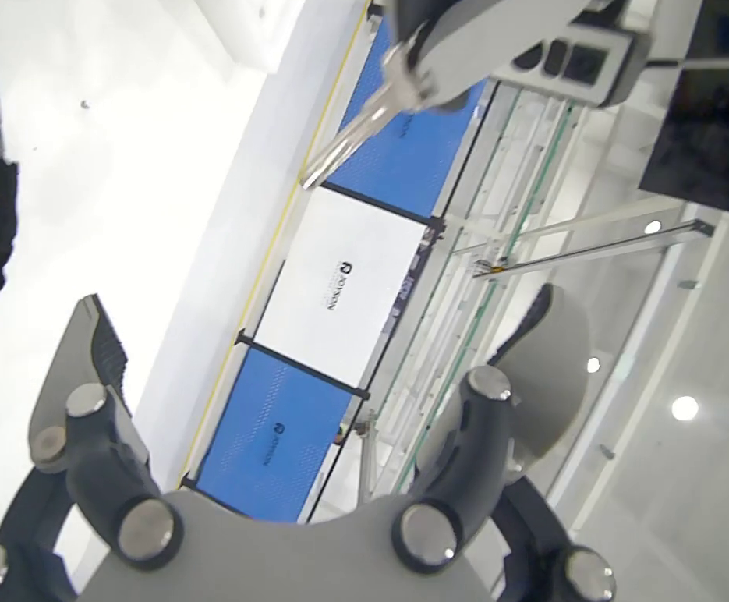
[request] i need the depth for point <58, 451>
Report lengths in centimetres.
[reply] 6.8 centimetres.
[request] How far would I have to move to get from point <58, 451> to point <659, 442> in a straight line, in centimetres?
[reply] 452.9 centimetres.
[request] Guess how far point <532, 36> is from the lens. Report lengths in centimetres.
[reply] 10.6 centimetres.
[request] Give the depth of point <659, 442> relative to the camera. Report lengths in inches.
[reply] 141.3 inches.
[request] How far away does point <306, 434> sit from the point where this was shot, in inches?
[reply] 123.3 inches.
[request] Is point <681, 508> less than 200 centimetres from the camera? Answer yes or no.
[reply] No.
